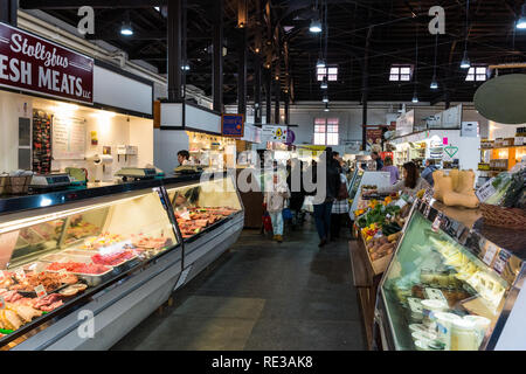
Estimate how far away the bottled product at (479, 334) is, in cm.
186.8
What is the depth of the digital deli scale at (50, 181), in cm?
279.3
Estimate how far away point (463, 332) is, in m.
1.875
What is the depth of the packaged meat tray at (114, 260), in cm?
342.0
